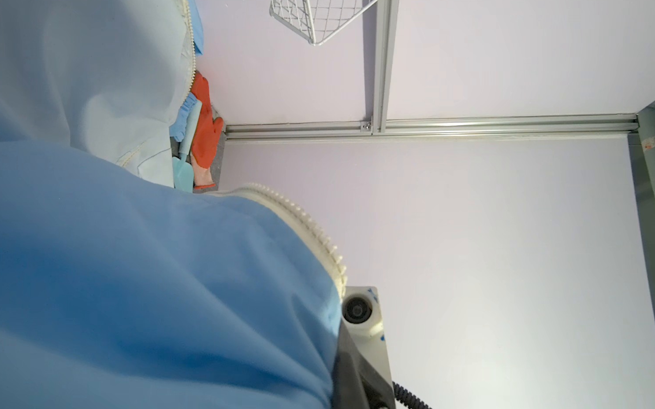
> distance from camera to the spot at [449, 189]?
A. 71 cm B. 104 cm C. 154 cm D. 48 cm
A
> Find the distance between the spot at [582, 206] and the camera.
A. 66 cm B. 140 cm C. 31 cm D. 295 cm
A
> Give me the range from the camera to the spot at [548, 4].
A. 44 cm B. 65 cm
A
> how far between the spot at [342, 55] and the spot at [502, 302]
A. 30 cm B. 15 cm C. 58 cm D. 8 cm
C
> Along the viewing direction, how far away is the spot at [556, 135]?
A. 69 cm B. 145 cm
A
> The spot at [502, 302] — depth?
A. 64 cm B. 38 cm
A
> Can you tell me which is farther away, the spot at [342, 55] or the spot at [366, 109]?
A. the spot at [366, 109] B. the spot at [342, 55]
A
